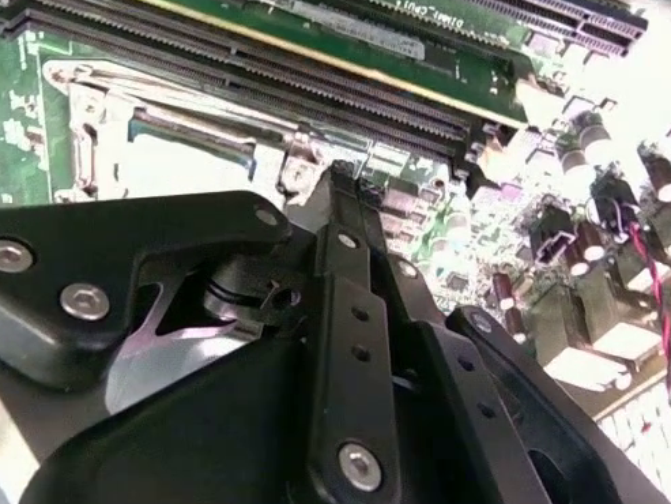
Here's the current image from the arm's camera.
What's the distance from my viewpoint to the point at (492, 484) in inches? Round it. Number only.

3

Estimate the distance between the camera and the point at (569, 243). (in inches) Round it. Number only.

7

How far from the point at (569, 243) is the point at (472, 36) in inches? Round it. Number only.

3

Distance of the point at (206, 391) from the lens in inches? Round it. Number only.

3

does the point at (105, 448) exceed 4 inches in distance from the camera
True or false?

false

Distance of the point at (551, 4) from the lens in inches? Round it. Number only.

5

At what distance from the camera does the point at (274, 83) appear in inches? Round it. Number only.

6

